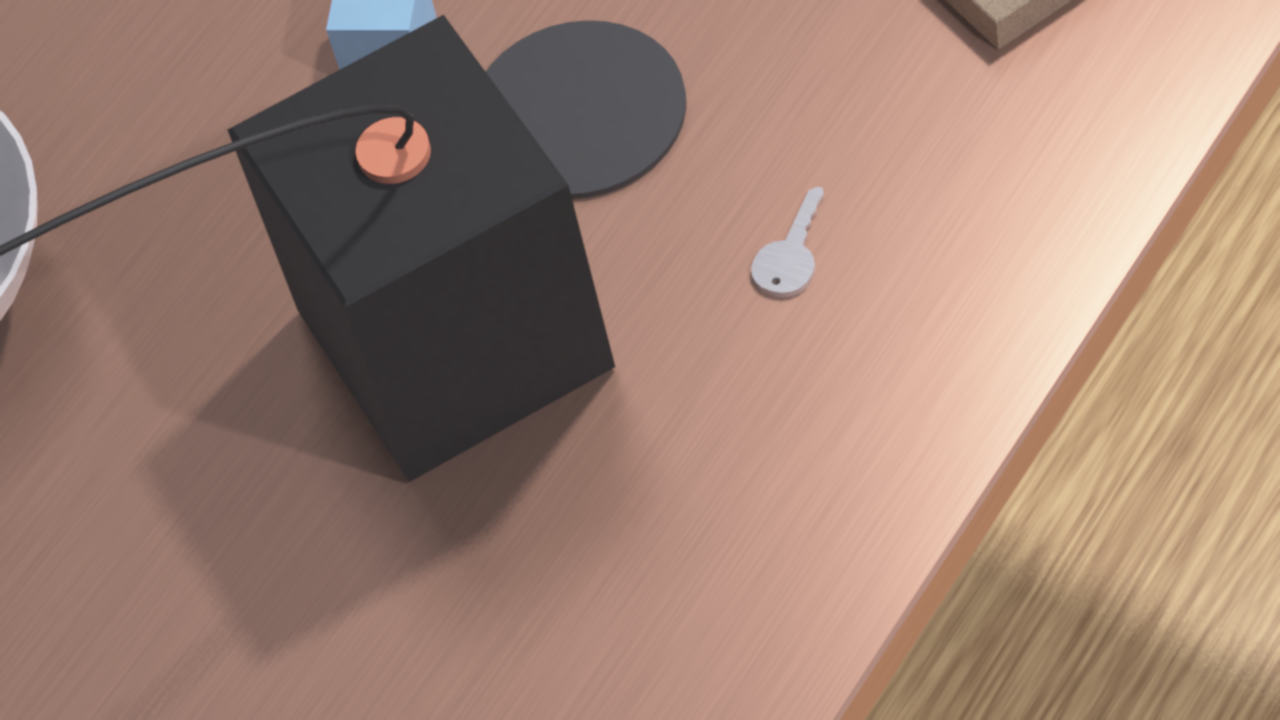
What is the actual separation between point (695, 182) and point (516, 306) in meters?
0.155

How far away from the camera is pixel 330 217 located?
4.577 ft

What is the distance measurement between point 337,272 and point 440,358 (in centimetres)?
7.2

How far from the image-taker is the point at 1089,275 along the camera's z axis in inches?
58.94

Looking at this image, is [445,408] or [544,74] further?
[544,74]

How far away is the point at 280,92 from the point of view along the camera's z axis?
63.57 inches

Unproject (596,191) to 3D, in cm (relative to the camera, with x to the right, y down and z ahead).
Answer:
(-2.0, -7.6, 155.4)

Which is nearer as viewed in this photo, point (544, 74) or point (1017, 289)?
point (1017, 289)

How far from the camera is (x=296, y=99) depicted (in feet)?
4.696

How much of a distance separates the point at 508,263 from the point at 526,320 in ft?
0.139

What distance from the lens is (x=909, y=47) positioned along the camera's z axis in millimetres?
1579

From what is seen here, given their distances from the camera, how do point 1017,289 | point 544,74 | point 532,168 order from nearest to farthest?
point 532,168 < point 1017,289 < point 544,74

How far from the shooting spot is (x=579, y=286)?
1445mm

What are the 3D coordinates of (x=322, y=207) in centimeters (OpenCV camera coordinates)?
(-12.9, -6.2, 139.9)

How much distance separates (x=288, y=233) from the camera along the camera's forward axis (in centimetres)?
141.9

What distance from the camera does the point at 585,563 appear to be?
145.2 centimetres

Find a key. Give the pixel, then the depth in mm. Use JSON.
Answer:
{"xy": [789, 255], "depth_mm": 1520}

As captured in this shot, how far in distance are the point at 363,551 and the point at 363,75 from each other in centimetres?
20.3
